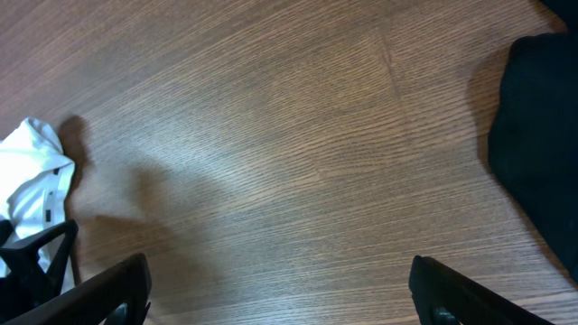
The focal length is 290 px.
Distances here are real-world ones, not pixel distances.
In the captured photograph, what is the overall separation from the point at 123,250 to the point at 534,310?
0.366 metres

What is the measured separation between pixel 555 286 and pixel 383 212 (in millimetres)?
121

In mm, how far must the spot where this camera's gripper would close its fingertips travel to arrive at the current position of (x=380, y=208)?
154

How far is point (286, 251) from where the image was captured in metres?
0.256

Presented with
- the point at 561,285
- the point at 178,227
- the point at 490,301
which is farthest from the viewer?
the point at 178,227

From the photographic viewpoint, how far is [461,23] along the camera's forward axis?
204 mm

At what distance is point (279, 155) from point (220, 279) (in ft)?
0.437

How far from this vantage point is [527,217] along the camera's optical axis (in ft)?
0.657

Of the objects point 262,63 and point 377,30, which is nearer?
point 377,30

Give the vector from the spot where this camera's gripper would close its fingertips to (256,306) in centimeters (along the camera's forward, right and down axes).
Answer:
(17.4, -2.7, 9.9)

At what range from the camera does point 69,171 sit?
12.69 inches

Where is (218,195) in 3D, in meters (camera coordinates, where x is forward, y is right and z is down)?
(0.273, -0.063, 0.031)

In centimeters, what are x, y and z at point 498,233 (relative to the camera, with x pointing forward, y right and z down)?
(20.6, 15.1, 5.1)

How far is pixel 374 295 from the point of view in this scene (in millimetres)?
236

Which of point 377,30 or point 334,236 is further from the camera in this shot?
point 334,236

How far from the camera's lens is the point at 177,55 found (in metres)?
0.275

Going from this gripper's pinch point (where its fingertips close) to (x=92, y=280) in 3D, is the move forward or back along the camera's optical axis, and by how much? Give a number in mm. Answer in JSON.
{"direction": "back", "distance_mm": 23}

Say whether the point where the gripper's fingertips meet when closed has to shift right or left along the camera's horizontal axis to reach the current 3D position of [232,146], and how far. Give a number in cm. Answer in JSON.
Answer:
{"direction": "left", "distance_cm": 4.8}

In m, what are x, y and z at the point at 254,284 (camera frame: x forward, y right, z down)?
(0.268, -0.029, 0.113)

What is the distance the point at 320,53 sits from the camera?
23.5cm

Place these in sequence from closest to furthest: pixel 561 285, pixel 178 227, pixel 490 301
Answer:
pixel 490 301
pixel 561 285
pixel 178 227

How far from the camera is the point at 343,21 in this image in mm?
228

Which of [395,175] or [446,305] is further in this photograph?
[395,175]

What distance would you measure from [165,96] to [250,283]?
0.639 ft

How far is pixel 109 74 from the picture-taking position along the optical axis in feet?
0.989

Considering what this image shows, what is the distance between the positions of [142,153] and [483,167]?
30.0 centimetres

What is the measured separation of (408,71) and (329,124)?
0.230 ft
